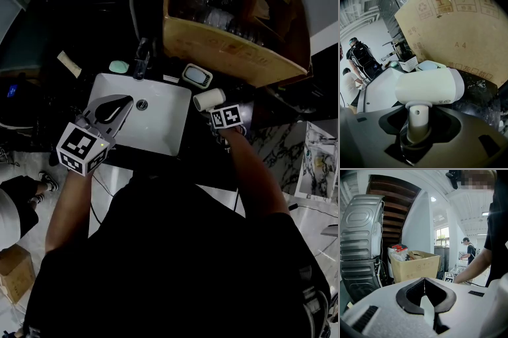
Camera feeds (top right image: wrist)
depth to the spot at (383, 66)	50.7 centimetres.
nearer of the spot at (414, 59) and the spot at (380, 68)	The spot at (414, 59).
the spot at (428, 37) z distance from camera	15.1 centimetres.
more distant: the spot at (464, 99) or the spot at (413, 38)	The spot at (413, 38).
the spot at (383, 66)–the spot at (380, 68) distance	5.9 centimetres.
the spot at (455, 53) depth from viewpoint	14.6 centimetres.
